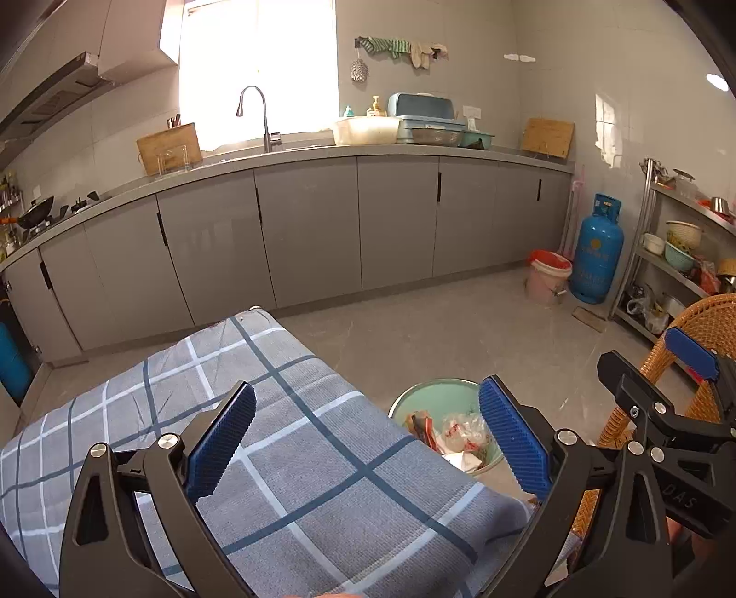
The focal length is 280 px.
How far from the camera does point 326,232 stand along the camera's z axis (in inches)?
47.31

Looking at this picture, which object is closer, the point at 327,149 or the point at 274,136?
the point at 327,149

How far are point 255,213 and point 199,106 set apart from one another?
0.878 meters

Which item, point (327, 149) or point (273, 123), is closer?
point (327, 149)

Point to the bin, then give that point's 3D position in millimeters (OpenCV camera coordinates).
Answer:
(428, 391), at (123, 173, 523)

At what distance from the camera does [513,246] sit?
5.366ft

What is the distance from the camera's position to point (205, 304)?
45.69 inches

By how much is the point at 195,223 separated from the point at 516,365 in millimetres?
1447

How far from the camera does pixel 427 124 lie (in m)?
1.206

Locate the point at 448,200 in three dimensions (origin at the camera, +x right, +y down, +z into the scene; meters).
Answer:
(0.417, -0.502, 1.313)

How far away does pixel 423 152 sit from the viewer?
1129 mm

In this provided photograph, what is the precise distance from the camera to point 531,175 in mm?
1396

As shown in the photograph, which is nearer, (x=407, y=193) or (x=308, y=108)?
(x=407, y=193)

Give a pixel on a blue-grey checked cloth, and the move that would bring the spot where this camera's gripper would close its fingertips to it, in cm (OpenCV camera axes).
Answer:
(276, 437), offset (-11.0, 13.5, 18.5)

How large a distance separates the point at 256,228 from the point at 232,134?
72.3cm

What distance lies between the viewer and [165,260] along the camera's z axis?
3.257 ft

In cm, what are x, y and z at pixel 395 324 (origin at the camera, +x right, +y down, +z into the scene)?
(14.3, 10.4, 131.4)

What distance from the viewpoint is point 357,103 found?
1.397m

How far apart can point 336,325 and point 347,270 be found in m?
0.262
